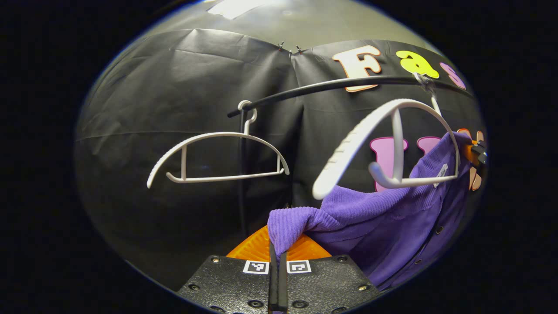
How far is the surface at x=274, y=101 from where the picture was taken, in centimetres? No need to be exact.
24 centimetres.
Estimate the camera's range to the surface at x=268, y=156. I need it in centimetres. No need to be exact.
50 centimetres.
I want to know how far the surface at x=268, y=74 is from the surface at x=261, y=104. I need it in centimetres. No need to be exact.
41 centimetres.
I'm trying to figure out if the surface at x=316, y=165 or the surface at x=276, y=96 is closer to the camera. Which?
The surface at x=276, y=96.
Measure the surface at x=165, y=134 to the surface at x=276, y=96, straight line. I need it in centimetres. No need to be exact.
29 centimetres.
